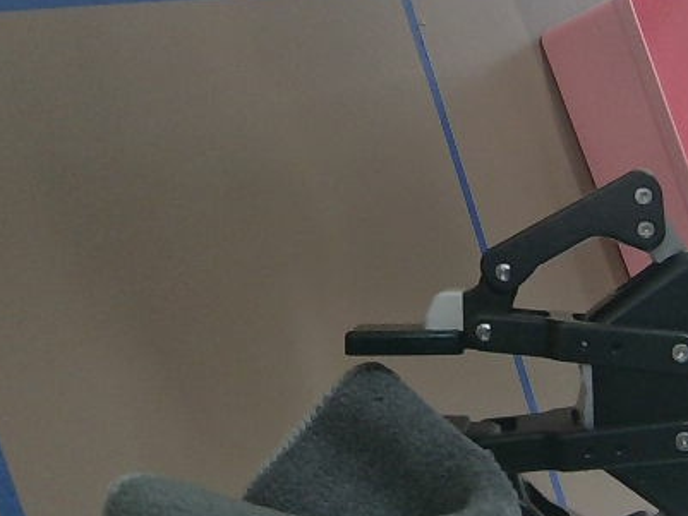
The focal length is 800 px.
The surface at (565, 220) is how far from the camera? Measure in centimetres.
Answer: Around 22.6 cm.
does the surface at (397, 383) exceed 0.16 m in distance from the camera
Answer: yes
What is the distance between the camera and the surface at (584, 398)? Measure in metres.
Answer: Maybe 0.224 m.
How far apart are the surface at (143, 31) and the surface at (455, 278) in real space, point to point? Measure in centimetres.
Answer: The distance is about 29.2 cm.
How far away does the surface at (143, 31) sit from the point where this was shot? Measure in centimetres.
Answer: It's roughly 45.4 cm from the lens.
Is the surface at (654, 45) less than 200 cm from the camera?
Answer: yes
